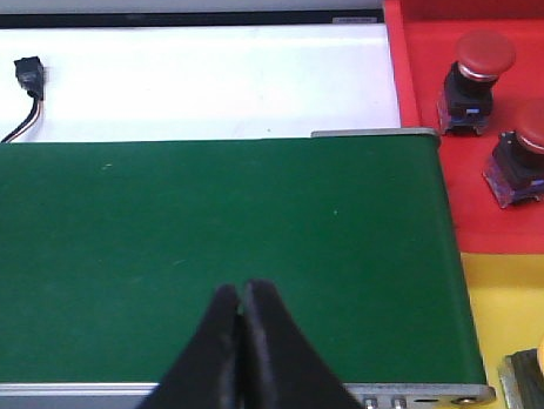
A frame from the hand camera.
[request] The spot at <125, 133> or the spot at <521, 276>, which one's closer?
[reply] spot at <521, 276>
[request] Need the closer of the spot at <84, 91> and the spot at <334, 276> to the camera.
[reply] spot at <334, 276>
[request] Say how far the spot at <93, 232> is from the spot at <84, 91>. Give it in cm.
[reply] 18.9
[request] From this vantage point, how far off is the spot at <81, 294>? Give it in cm.
[reply] 31.2
[request] How distant is the spot at <521, 276> from the spot at <125, 133>? Give it in cm.
[reply] 29.9
